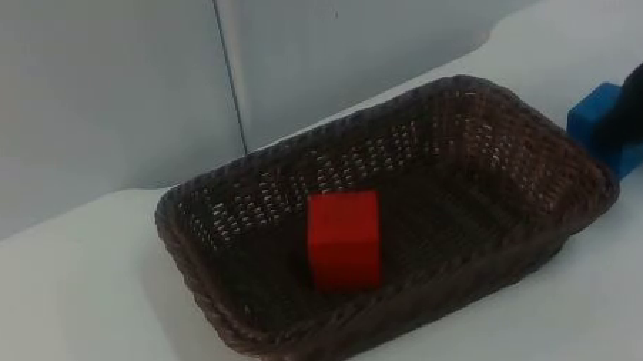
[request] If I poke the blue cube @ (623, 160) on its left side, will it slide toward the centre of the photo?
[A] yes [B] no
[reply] [B]
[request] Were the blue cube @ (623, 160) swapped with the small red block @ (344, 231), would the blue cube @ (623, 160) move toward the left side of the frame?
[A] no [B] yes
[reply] [B]
